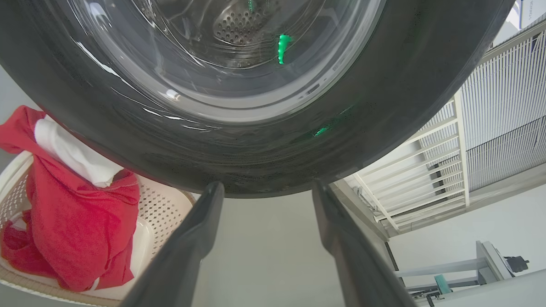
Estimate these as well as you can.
Of the spot at pixel (127, 267) and the spot at pixel (141, 232), the one sitting further away is the spot at pixel (141, 232).
The spot at pixel (95, 283) sits 0.359 m from the camera.
The range from the camera to the spot at pixel (131, 195) is 0.408 m.
From the camera's viewpoint, the farther of the spot at pixel (421, 148) and the spot at pixel (67, 215) is the spot at pixel (421, 148).
The estimated distance from the spot at pixel (67, 215) to the spot at pixel (421, 148) is 1.810 m.
From the viewpoint of this photo, the spot at pixel (263, 296) is 0.792 m away.
